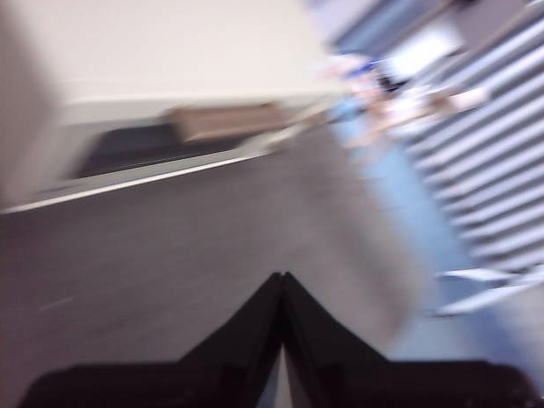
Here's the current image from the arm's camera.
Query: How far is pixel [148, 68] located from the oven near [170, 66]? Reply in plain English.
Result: My estimate is 2.0 centimeters.
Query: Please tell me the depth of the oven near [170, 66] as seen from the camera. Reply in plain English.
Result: The oven near [170, 66] sits about 28.4 centimeters away.
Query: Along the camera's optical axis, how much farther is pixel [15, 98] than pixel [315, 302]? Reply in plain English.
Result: Around 16.2 centimeters deeper.
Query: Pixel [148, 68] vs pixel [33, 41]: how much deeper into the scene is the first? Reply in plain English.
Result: By about 3.9 centimeters.
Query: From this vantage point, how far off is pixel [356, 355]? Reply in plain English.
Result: The camera is 8.0 centimeters from pixel [356, 355].
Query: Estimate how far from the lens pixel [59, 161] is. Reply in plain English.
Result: 29.1 centimeters or so.
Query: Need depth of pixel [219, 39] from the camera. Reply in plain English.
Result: Roughly 33.3 centimeters from the viewpoint.
